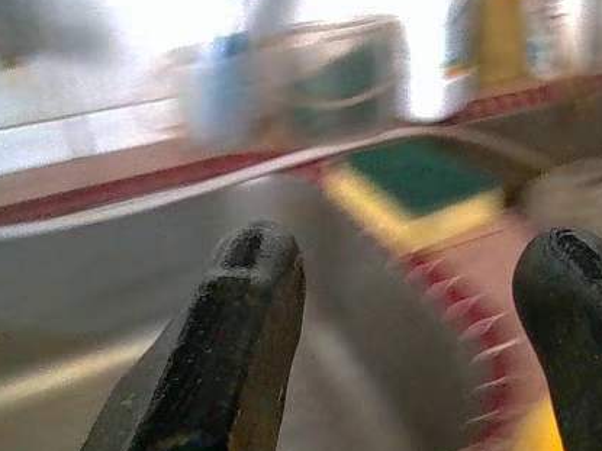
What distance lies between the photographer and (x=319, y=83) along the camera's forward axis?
17.48 inches

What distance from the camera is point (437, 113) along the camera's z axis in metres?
0.508

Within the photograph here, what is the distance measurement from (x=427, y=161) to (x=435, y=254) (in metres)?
0.080

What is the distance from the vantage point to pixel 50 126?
50.4 centimetres

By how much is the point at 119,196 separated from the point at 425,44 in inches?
10.84

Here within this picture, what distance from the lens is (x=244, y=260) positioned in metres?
0.087

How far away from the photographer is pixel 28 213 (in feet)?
1.478

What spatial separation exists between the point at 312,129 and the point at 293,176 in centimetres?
4.1

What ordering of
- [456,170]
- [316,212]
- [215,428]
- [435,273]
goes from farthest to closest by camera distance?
1. [316,212]
2. [456,170]
3. [435,273]
4. [215,428]

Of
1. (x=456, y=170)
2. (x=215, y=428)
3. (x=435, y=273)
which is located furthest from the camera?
(x=456, y=170)

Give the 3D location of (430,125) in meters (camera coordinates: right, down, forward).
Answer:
(0.117, -0.091, 0.519)

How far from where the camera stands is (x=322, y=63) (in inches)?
17.29

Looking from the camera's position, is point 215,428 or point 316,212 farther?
point 316,212

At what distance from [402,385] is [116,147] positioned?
1.042 ft

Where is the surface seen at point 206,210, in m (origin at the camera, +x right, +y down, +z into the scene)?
(-0.074, -0.012, 0.480)

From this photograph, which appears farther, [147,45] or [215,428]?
[147,45]

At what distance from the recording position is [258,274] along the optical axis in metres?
0.082

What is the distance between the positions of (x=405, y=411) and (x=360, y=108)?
0.750 feet

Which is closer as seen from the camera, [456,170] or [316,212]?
[456,170]

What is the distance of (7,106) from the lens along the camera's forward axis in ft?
1.602

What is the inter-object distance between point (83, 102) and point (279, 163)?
0.567 ft

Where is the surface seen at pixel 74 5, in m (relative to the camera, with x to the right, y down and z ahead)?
(-0.173, -0.170, 0.469)

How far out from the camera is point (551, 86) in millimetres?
584
